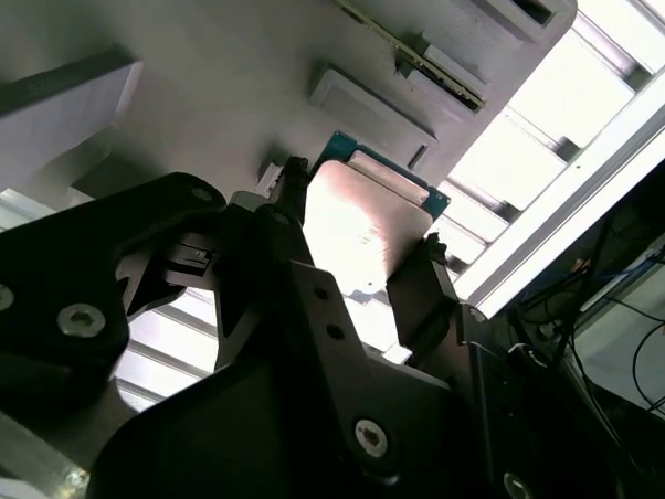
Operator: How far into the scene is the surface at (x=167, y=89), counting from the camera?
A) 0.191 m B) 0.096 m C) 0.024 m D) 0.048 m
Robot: A) 0.191 m
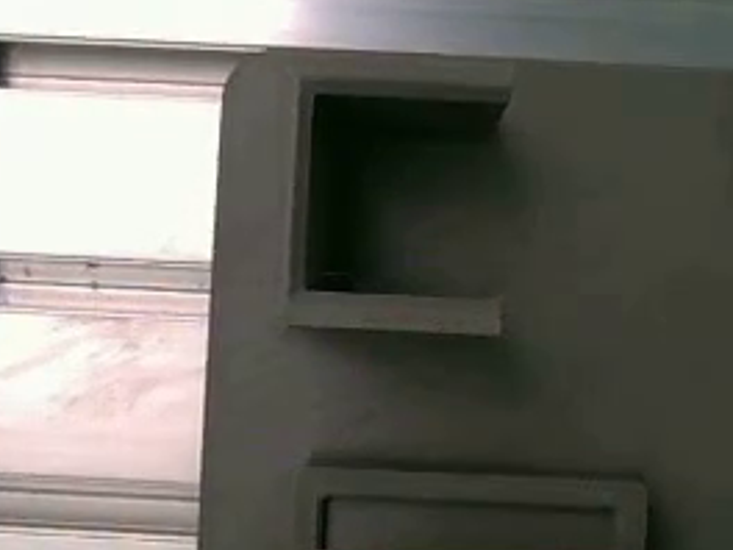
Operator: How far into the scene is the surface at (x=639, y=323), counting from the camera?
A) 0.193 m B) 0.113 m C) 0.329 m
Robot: A) 0.193 m
